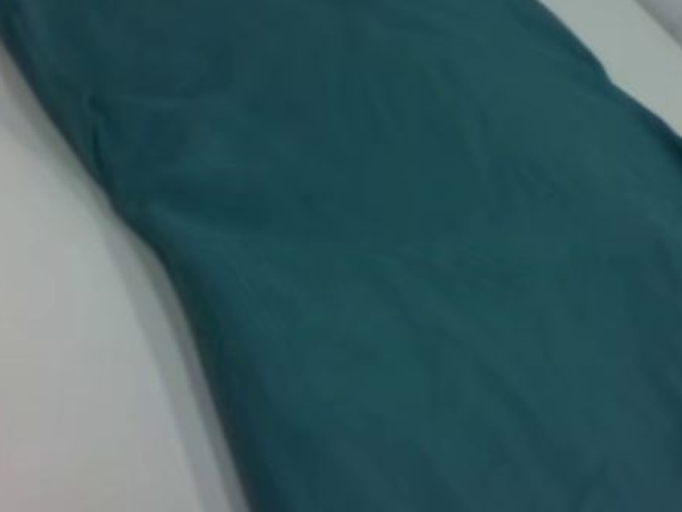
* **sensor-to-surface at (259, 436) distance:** 25 centimetres
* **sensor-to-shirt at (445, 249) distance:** 38 centimetres
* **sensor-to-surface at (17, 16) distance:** 33 centimetres
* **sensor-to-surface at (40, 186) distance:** 28 centimetres
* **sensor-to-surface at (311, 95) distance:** 41 centimetres
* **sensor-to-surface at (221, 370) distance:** 26 centimetres
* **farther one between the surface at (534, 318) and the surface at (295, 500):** the surface at (534, 318)
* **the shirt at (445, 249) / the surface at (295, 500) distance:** 16 centimetres
